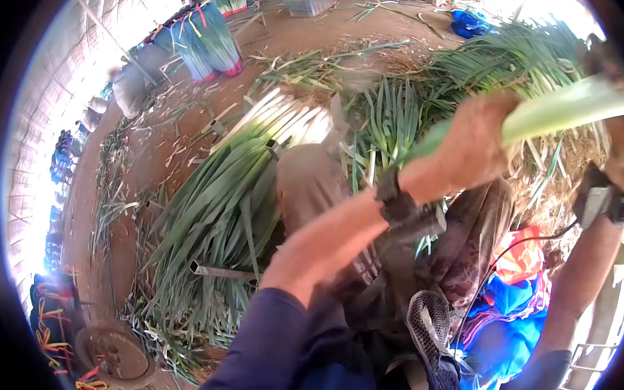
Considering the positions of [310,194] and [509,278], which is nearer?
[310,194]

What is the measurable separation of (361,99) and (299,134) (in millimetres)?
578

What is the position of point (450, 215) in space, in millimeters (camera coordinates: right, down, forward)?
(330, 47, 427)

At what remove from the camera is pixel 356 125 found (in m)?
1.017

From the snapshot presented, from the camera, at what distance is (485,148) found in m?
0.142

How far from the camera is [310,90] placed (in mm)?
721

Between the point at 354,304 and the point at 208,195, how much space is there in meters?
0.432

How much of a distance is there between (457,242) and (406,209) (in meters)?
0.266

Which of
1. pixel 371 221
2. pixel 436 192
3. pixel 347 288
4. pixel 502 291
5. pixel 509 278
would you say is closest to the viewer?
pixel 436 192

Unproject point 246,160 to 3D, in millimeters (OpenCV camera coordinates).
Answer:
(-186, -98, 574)

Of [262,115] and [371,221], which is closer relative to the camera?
[371,221]

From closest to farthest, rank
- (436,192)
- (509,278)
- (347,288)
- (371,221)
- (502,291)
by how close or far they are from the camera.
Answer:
(436,192), (371,221), (347,288), (502,291), (509,278)

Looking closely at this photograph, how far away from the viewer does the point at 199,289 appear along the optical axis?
0.592 meters

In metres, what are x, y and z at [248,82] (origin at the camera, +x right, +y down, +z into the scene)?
(-0.485, -0.841, 1.376)

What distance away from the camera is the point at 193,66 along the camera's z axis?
1415 mm

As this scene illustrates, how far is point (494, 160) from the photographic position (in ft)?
0.470

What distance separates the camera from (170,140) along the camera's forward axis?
1.403 m

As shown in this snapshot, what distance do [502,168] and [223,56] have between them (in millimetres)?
1815

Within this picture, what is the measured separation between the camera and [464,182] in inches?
6.48

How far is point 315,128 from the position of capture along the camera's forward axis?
74.2cm

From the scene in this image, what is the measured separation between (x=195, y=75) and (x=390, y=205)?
2.109m

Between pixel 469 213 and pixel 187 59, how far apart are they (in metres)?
2.148

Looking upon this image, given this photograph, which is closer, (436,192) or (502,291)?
(436,192)
